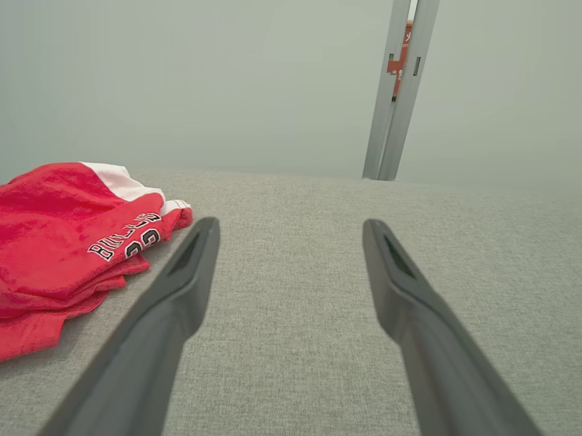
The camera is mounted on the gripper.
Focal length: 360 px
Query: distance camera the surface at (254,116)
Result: It's about 0.735 meters away.
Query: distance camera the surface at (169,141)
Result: It's about 0.760 meters away.
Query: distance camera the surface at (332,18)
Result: It's about 0.643 meters away.
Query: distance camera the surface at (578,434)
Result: It's about 0.205 meters away.
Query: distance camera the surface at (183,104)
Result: It's about 0.719 meters away.
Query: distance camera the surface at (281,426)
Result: It's about 0.198 meters away.
